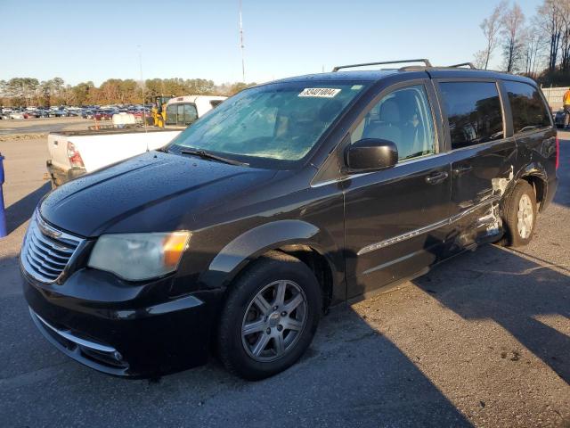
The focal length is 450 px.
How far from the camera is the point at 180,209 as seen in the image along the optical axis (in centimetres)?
242

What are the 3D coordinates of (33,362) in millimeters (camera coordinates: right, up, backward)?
(-1656, -976, -2992)

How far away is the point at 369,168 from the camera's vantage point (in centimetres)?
289

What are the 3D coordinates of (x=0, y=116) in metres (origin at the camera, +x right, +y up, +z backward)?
(-42.28, 14.49, -67.56)

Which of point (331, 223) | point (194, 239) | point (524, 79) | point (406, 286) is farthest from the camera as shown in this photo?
point (524, 79)

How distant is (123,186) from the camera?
2812mm

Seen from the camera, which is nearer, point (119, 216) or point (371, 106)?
point (119, 216)

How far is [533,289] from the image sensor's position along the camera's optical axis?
4031 mm

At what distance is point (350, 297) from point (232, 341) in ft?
3.26

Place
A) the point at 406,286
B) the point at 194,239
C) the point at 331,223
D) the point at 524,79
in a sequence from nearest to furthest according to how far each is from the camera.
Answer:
the point at 194,239 → the point at 331,223 → the point at 406,286 → the point at 524,79

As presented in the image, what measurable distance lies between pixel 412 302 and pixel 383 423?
1.57m

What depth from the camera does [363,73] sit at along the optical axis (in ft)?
12.0

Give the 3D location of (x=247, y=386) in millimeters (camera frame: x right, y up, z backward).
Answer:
(-226, -1030, -2719)

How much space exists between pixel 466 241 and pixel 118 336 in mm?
3087

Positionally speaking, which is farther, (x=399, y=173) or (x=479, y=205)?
(x=479, y=205)

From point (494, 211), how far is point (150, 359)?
140 inches

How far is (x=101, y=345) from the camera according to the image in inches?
93.3

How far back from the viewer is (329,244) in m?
2.89

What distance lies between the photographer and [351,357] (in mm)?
3002

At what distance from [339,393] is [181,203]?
1.42 meters

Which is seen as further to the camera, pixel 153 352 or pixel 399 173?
pixel 399 173

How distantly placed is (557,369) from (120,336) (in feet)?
8.62

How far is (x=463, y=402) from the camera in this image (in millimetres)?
2553
